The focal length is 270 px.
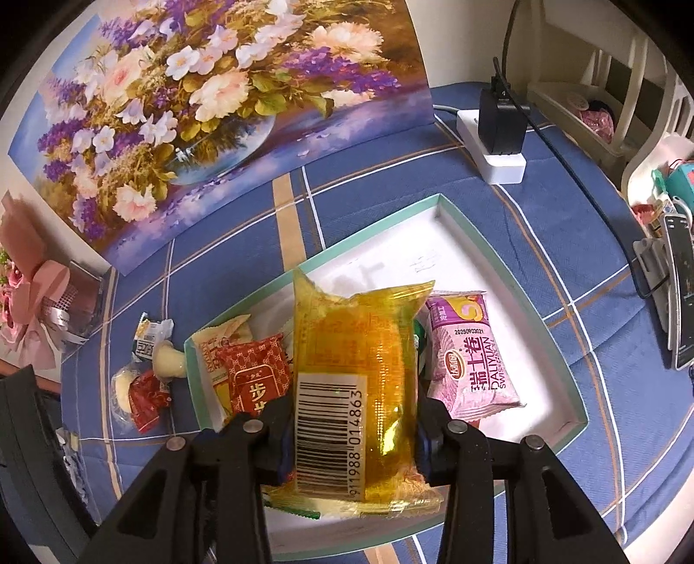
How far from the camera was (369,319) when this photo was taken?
0.318 ft

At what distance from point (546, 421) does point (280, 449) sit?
0.201 metres

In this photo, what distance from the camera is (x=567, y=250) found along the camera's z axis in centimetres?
19.3

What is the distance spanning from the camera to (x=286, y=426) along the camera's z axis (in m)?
0.079

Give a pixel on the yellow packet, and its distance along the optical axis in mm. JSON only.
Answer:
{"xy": [351, 369], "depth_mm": 88}

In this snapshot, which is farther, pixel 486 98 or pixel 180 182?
pixel 180 182

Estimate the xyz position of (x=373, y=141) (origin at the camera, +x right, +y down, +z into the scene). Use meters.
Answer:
(0.030, -0.216, 0.303)

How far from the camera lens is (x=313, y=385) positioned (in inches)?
3.45

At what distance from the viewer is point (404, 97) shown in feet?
0.839

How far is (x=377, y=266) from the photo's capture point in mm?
238

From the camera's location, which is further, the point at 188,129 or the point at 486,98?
the point at 188,129

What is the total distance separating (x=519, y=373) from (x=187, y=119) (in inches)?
17.04

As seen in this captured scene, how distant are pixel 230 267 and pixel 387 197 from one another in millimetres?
197

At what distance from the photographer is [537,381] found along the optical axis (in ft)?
0.552

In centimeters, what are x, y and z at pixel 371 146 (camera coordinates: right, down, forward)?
(2.6, -20.4, 30.0)

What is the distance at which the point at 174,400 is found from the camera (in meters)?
0.253

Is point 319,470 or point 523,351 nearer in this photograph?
point 319,470

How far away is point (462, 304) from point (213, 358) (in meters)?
0.199
